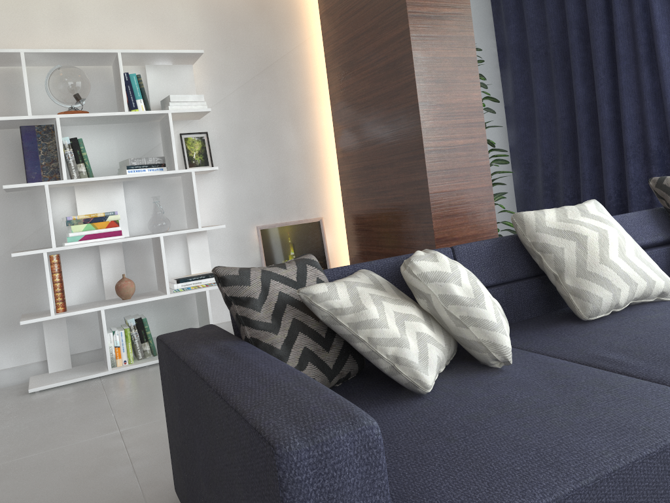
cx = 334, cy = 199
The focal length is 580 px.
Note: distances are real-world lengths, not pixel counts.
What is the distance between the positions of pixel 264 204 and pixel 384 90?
1.16 meters

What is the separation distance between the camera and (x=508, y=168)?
483 cm

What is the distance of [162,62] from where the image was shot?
11.9ft

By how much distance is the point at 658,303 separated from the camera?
2.03 m

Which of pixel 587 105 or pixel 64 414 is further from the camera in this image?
pixel 587 105

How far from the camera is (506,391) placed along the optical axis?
1.39 m

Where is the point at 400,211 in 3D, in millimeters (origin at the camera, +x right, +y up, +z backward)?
(390, -68, -3461)

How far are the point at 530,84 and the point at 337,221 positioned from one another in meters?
1.91

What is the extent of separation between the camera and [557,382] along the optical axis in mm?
1436

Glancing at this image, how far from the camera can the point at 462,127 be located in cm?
331

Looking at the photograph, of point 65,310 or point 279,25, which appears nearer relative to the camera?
point 65,310

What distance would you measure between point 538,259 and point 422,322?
722 millimetres

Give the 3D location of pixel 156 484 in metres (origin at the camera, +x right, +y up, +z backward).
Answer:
(-0.57, -0.90, -1.83)

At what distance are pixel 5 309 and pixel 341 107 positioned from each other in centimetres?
239

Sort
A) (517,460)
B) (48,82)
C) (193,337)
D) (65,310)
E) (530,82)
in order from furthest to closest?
1. (530,82)
2. (48,82)
3. (65,310)
4. (193,337)
5. (517,460)

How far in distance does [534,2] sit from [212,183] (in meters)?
2.79

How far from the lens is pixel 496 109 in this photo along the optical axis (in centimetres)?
480

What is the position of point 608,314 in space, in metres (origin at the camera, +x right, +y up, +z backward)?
(0.92, -0.38, -1.94)

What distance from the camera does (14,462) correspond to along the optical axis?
7.04 ft

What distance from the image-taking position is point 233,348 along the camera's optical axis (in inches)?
53.5

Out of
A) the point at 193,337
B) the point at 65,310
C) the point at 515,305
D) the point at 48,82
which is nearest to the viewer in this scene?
the point at 193,337

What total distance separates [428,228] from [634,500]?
7.27 ft

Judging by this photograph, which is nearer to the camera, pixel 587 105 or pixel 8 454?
pixel 8 454
